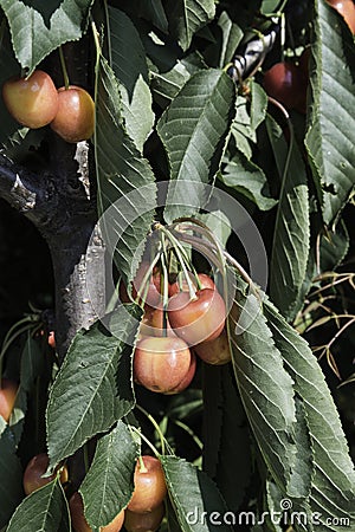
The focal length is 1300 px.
If you measured straight from the cherry cluster at (178, 331) to the cherry stem at (165, 287) with a ruler, what would you get? (in cm) No need to be exact. Spell it out.
Two centimetres

If you measured straight from the green leaf at (121, 179) to the cherry at (162, 364) with a ruler, what would you get? (in cm) No need to be exact. Spell it out.
Seven centimetres

How wide is the cherry cluster at (178, 331), so I know how far to open the claw? (in cm) No need to be exact. Spell it out.
Four centimetres

From this photo, how wide is the cherry at (162, 364)? (in cm) No need to be exact. Spell it out.
Two centimetres

